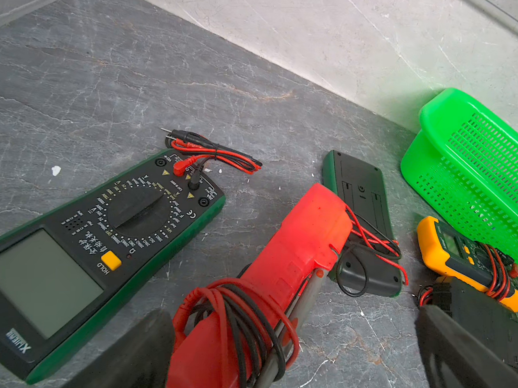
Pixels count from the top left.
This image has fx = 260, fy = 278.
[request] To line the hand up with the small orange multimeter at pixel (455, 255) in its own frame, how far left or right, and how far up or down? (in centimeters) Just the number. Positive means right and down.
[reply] [19, 13]
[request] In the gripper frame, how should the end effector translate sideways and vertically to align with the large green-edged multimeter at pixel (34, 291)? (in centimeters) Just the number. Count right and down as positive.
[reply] [-16, 5]
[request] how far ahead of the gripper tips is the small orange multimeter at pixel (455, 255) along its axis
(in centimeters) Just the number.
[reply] 18
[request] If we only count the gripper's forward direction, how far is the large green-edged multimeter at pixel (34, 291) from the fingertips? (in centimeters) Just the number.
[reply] 5
